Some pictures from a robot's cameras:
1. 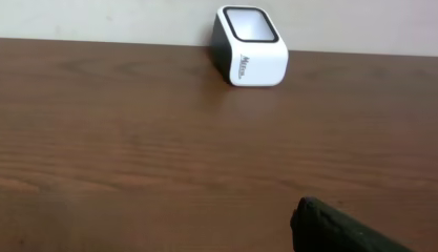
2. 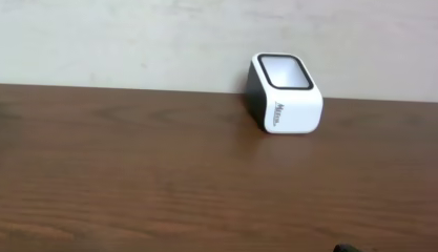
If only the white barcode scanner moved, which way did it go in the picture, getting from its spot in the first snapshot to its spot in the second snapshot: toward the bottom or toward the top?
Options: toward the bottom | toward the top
toward the bottom

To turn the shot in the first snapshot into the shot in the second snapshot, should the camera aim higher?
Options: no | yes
yes

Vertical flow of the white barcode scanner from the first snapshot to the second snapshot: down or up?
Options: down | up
down

